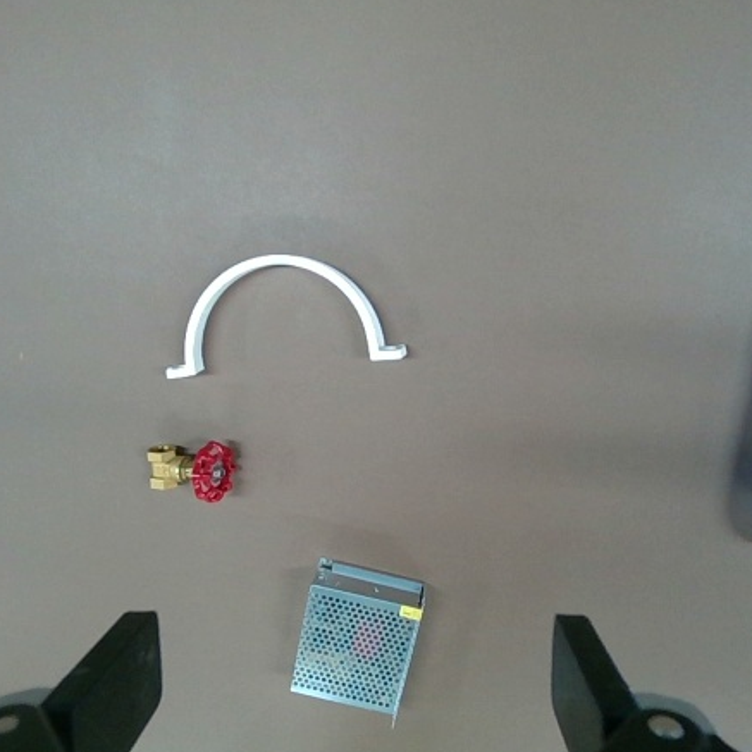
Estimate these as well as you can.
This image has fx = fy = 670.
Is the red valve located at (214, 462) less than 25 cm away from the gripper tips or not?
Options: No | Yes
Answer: No
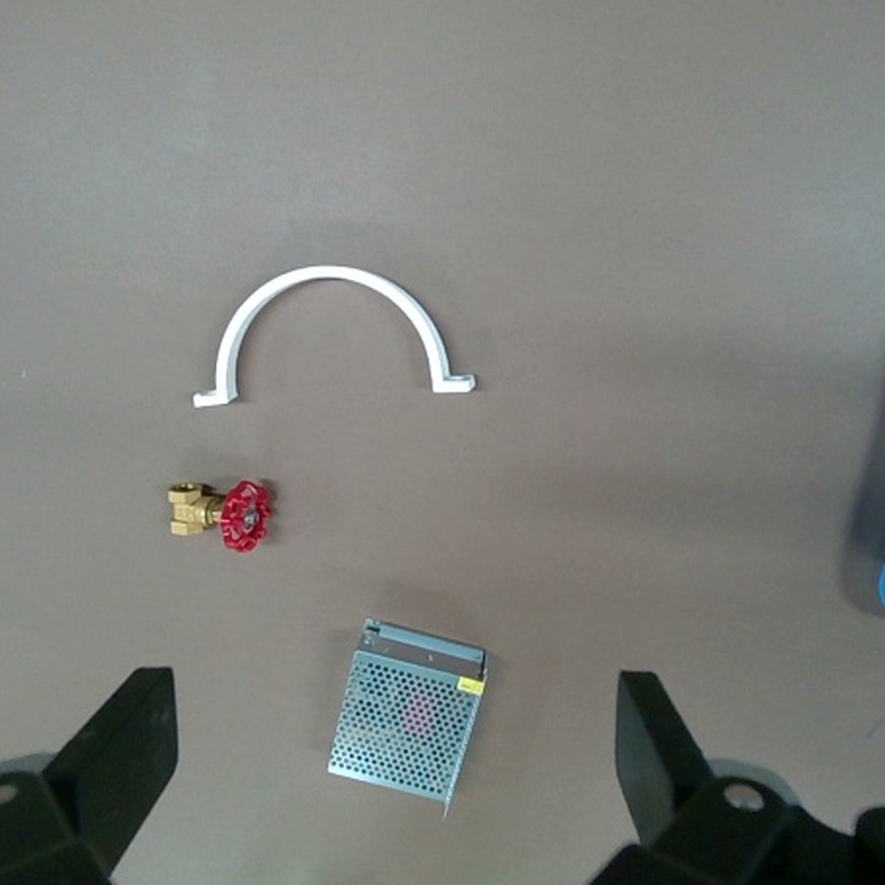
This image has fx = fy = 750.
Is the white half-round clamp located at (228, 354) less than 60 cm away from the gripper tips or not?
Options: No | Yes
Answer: Yes
